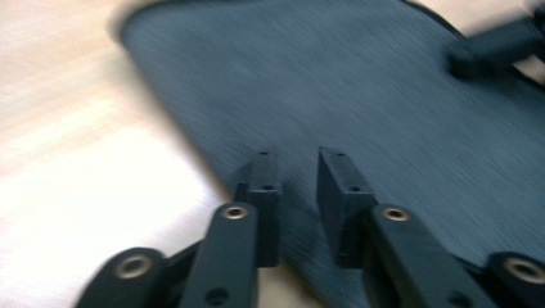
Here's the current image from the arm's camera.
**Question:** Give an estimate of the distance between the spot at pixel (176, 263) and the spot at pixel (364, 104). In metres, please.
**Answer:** About 0.121 m.

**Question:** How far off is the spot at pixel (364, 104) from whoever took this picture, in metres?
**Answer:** About 0.148 m.

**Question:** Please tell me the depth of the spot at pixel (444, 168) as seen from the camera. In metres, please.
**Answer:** About 0.128 m.

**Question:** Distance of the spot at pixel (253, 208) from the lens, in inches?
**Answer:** About 2.7 in.

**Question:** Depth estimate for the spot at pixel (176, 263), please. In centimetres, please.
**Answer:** About 6.3 cm.

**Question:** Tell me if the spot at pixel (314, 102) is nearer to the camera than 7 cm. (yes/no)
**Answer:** No.

